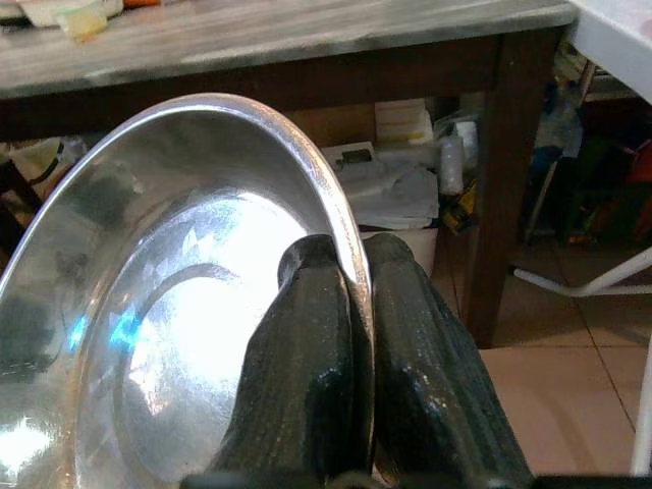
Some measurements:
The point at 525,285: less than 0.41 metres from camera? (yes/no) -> No.
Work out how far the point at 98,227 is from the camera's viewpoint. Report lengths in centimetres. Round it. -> 17 centimetres.
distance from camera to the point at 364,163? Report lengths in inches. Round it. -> 41 inches.
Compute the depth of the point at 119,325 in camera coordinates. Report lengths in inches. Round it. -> 7 inches.
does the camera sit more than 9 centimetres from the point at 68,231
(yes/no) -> Yes.
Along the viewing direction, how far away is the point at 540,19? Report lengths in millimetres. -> 438 millimetres.
